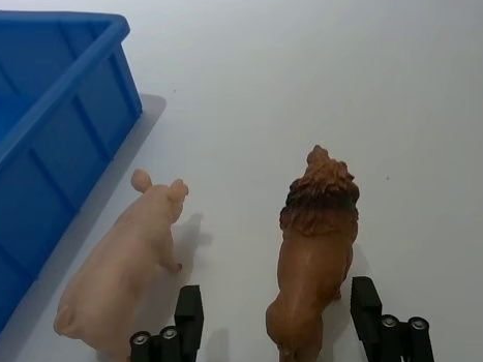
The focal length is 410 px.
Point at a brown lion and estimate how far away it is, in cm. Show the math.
Location: (313, 242)
Opposite edges: (278, 258), (349, 268)
Span in the image = sqrt((349 - 278)^2 + (268 - 258)^2) = 72 px
Real span: about 3.1 cm
Depth = focal length * real span / span in the image = 410 * 3.1 / 72 = 17.7 cm
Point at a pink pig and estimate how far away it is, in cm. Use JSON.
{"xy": [127, 264], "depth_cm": 16.6}
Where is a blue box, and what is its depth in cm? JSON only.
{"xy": [61, 118], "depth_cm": 22.4}
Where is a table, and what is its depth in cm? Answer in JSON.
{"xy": [474, 97], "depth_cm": 29.7}
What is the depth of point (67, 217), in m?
0.245
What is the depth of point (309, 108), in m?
0.307
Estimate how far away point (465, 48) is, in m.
0.337
